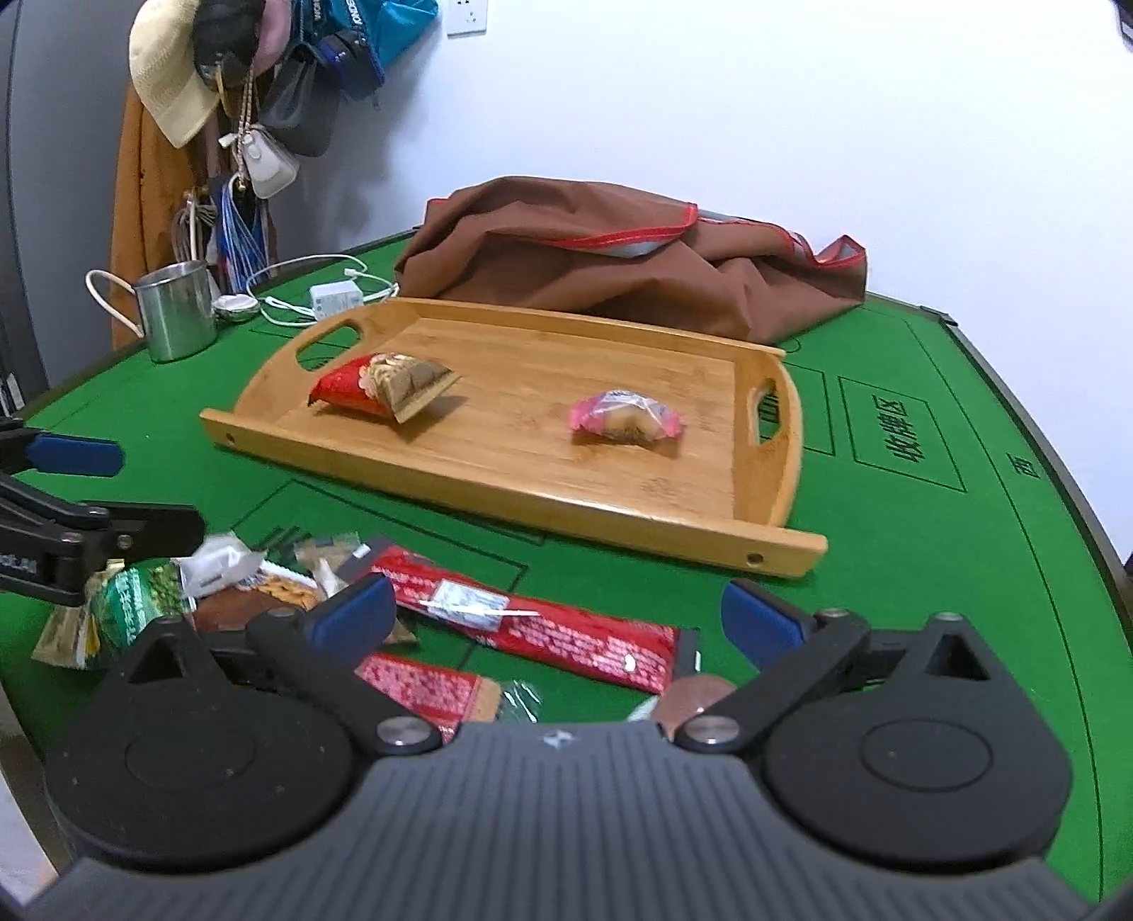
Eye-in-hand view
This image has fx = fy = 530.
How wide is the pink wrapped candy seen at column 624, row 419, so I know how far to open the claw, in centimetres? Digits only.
3.0
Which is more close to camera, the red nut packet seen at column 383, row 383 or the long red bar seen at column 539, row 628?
long red bar
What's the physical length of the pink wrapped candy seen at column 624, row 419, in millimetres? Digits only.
67
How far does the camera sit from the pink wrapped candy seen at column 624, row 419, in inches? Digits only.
12.0
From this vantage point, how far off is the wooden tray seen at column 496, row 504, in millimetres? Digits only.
256
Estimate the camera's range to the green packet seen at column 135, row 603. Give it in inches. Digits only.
6.7
